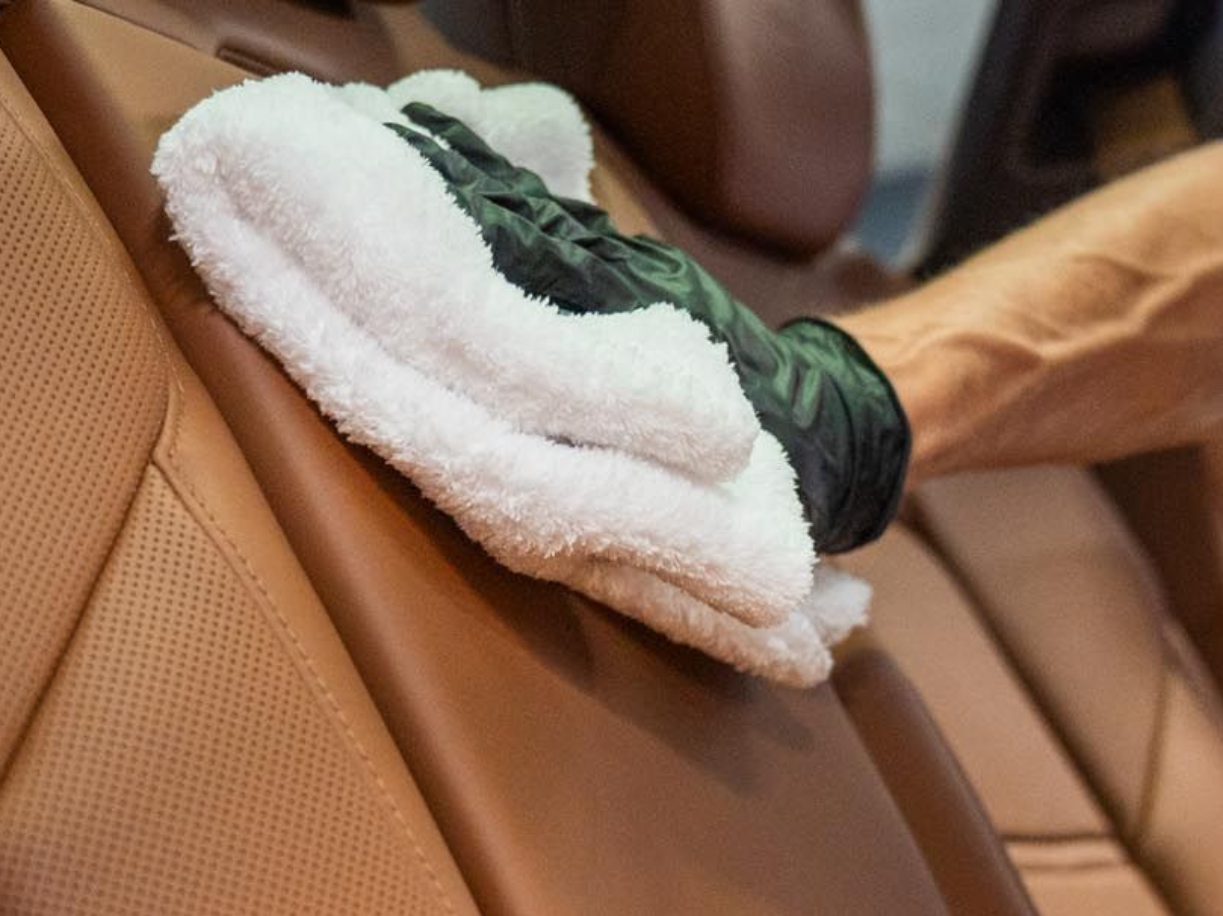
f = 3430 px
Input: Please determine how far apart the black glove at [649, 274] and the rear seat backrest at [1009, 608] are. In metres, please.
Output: 0.409 m
